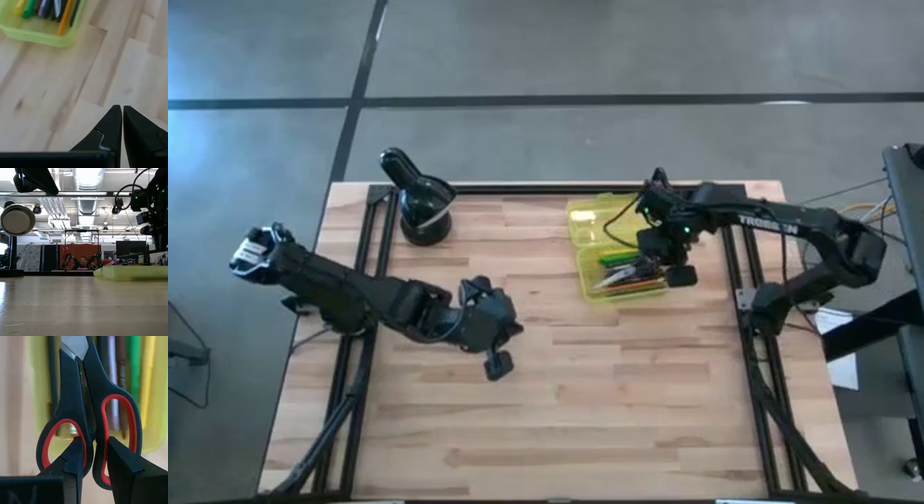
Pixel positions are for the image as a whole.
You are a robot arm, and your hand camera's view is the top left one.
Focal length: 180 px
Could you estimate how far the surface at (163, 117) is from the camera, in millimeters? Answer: ~294 millimeters.
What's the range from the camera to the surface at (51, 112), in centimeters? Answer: ~30.3 centimeters.
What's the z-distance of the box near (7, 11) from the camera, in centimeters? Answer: ~38.0 centimeters.
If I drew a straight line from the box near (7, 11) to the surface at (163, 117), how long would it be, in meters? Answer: ~0.356 meters.
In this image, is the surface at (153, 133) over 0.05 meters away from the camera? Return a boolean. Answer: True
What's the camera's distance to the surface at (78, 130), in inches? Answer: ~11.4 inches.
